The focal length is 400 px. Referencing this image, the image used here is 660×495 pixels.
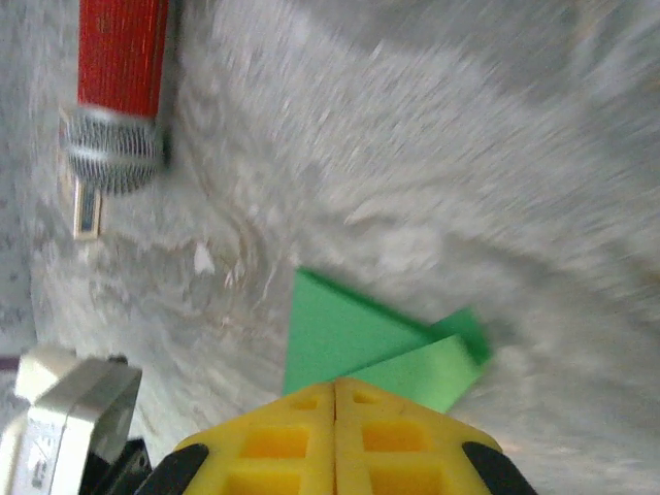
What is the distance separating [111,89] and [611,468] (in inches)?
9.56

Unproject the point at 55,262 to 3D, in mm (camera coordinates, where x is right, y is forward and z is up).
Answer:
(-323, 467, -17)

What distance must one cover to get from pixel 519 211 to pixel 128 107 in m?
0.19

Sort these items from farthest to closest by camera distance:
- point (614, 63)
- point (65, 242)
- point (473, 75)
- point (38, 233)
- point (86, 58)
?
point (38, 233) → point (65, 242) → point (86, 58) → point (473, 75) → point (614, 63)

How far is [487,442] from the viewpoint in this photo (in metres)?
0.06

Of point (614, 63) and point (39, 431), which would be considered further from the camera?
point (39, 431)

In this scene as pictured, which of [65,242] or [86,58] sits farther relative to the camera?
[65,242]

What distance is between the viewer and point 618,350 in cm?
9.3

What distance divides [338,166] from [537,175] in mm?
68

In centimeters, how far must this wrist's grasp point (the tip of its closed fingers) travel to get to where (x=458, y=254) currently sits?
5.5

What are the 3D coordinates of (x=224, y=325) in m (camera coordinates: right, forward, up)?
(-0.057, 0.214, -0.041)

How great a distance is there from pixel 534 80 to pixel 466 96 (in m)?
0.02

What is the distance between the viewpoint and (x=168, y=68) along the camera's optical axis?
0.746 feet

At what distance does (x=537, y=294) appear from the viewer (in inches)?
4.09

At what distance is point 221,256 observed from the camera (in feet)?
0.69

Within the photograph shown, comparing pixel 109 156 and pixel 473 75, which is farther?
pixel 109 156

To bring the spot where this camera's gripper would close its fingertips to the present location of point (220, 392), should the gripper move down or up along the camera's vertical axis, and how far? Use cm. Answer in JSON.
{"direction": "down", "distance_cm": 4.6}

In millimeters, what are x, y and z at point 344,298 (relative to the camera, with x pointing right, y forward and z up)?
(5, 149, -19)

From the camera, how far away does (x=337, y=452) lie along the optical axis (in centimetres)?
6.2

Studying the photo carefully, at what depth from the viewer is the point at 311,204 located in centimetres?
15.8

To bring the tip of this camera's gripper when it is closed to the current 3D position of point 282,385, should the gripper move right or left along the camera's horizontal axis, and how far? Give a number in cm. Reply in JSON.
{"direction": "left", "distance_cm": 2.4}

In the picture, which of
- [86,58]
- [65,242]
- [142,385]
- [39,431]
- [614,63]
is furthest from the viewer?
[65,242]

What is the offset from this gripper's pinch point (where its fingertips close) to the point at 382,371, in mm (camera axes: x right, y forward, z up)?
(16, 44, -7)

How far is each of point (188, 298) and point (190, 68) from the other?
12.9 centimetres

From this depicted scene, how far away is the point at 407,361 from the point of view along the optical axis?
0.13 metres

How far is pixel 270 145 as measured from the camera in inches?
6.76

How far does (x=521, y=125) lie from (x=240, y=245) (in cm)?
13.5
